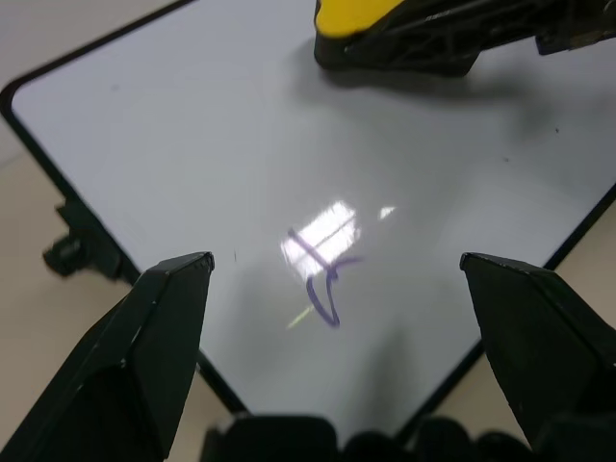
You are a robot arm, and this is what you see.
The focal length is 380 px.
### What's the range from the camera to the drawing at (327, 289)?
138 mm.

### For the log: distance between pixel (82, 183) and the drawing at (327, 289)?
100 mm.

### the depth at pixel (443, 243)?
147 mm.

